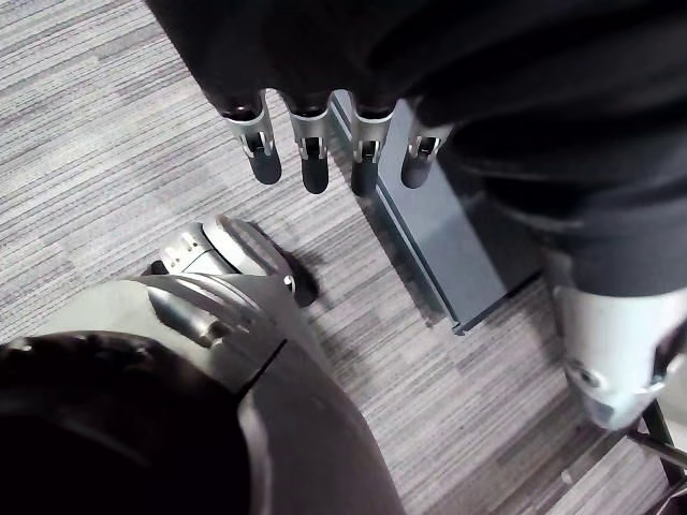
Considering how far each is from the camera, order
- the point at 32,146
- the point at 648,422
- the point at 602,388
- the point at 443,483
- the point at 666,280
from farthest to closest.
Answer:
the point at 648,422, the point at 443,483, the point at 32,146, the point at 602,388, the point at 666,280

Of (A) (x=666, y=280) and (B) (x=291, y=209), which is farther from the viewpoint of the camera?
(B) (x=291, y=209)

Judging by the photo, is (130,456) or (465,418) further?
(465,418)

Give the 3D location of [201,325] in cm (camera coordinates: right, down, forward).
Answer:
(-5.8, 2.2, 12.5)

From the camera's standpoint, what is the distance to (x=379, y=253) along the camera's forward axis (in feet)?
2.071

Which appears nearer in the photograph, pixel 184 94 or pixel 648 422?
pixel 184 94

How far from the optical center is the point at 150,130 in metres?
0.530

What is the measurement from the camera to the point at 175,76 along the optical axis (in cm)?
53.8

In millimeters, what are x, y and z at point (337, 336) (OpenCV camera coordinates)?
(-28, 130, 612)

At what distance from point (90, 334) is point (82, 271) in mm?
533

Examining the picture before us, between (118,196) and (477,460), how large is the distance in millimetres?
832

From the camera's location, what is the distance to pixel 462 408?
676mm

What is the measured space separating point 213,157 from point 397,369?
1.682ft

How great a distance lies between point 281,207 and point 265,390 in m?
0.502

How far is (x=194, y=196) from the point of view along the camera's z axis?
54.8cm

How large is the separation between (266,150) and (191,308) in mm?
71

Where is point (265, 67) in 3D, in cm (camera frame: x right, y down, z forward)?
(-2.0, -4.7, 7.7)

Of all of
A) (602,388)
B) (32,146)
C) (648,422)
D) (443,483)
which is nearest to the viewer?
(602,388)

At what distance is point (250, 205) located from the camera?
57.1 centimetres

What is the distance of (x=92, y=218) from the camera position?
0.511 m

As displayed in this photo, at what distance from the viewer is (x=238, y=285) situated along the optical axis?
19.6cm

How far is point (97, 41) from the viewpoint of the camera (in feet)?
1.666

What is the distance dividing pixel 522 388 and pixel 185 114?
0.845 m
